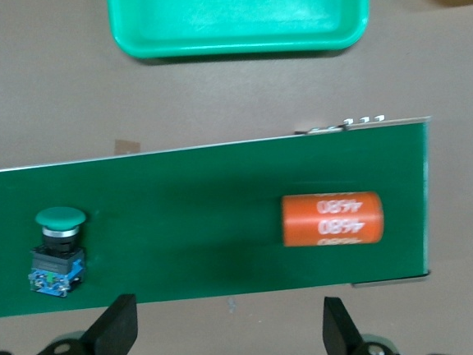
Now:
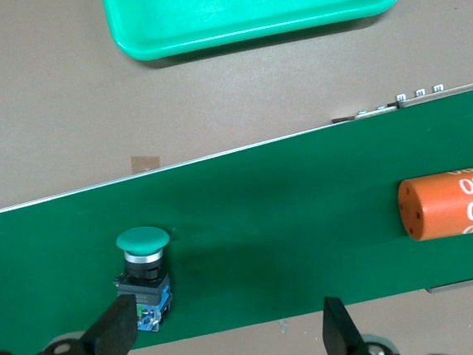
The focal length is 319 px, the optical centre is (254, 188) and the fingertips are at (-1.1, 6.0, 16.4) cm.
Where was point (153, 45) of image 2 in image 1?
[147, 45]
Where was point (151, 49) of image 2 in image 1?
[145, 49]
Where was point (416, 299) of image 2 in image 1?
[343, 292]
